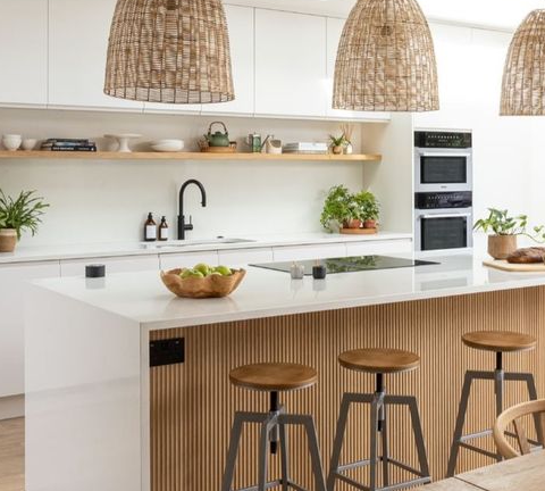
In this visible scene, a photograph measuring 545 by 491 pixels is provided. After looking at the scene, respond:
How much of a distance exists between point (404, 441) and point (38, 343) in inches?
63.7

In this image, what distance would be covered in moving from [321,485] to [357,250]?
322 cm

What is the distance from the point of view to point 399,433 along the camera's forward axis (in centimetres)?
371

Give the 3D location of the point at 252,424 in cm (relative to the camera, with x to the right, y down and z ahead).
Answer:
(-8, 70, 335)

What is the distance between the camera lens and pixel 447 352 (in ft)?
12.6

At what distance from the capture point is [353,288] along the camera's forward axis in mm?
3279

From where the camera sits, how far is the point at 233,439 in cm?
293

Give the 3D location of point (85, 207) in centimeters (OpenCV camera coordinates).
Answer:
(-124, -26, 571)

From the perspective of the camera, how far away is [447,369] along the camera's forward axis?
3.84 meters

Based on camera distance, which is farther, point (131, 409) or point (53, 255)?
point (53, 255)

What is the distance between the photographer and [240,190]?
631 cm

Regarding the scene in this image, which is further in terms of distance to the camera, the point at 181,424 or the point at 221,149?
the point at 221,149

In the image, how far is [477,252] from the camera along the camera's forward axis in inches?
188

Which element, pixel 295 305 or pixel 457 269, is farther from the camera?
pixel 457 269

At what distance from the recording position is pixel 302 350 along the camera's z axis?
135 inches

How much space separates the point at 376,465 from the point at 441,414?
1.96 feet

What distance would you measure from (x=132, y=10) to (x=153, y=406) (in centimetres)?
139

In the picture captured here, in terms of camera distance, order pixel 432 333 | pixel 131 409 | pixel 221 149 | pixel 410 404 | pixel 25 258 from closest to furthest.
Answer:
pixel 131 409 → pixel 410 404 → pixel 432 333 → pixel 25 258 → pixel 221 149

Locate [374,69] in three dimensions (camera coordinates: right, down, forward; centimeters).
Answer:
(42, -73, 347)

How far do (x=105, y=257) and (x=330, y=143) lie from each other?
2.26m

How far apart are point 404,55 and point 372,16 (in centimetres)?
21

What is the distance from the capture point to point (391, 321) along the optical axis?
3637 millimetres

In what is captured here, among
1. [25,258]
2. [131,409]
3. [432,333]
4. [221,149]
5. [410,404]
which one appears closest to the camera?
[131,409]
